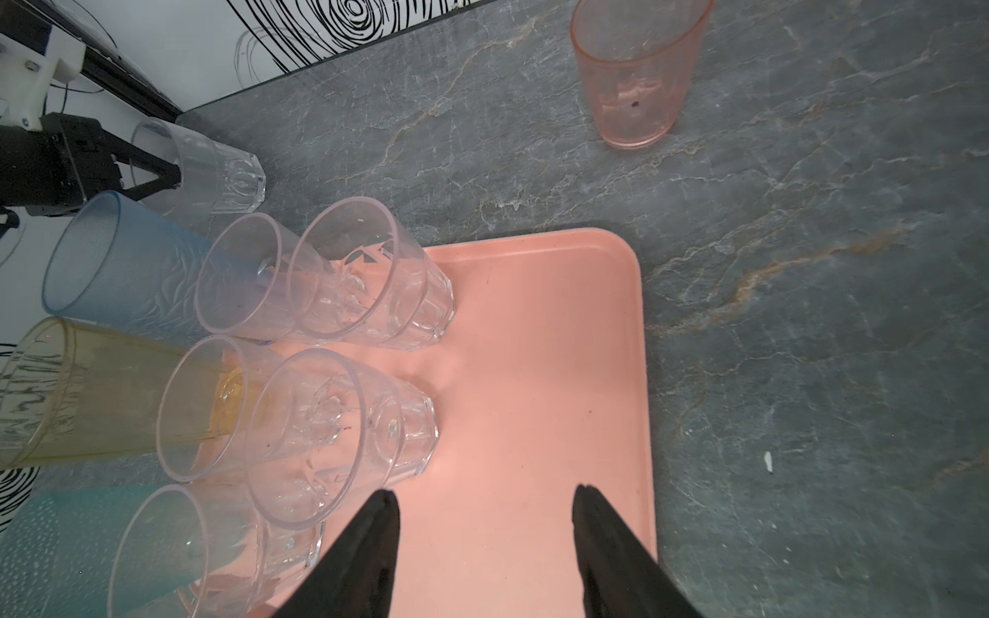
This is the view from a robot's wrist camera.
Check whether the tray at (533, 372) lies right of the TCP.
Yes.
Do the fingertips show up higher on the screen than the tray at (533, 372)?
No.
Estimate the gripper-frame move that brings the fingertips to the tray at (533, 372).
0.036 metres right, 0.055 metres down, 0.129 metres forward.
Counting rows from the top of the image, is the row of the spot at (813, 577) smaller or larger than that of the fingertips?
Larger.
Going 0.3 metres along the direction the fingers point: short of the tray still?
No.
